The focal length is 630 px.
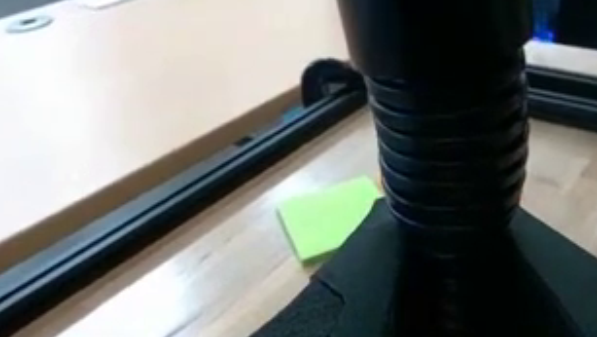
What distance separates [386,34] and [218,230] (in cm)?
41.3

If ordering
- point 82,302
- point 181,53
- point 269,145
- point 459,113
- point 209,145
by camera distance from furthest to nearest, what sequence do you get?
point 181,53
point 209,145
point 269,145
point 82,302
point 459,113

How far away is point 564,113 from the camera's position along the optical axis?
0.518 m

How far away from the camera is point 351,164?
20.69 inches

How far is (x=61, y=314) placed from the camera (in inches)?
17.01

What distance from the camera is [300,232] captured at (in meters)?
0.453

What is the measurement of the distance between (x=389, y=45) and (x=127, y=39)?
0.942 meters

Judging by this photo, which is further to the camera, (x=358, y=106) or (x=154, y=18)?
(x=154, y=18)

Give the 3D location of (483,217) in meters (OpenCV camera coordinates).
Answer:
(0.026, 0.007, 0.086)

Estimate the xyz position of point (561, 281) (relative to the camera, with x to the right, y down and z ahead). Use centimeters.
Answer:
(3.1, 1.3, 7.1)

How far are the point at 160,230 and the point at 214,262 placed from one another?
62mm

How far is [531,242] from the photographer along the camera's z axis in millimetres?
84

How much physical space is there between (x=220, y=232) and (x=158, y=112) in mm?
284

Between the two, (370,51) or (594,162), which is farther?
(594,162)

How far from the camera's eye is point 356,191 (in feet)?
1.587

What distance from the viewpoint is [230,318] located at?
15.77 inches

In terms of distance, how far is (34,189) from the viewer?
613 mm

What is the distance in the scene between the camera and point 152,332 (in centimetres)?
40.2

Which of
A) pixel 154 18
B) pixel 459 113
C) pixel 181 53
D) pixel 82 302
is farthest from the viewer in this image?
pixel 154 18

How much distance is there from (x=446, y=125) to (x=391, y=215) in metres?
0.019

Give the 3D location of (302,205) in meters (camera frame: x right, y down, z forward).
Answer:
(0.005, 0.027, 0.482)

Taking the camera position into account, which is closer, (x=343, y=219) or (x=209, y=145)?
(x=343, y=219)

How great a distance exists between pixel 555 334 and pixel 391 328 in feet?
0.060
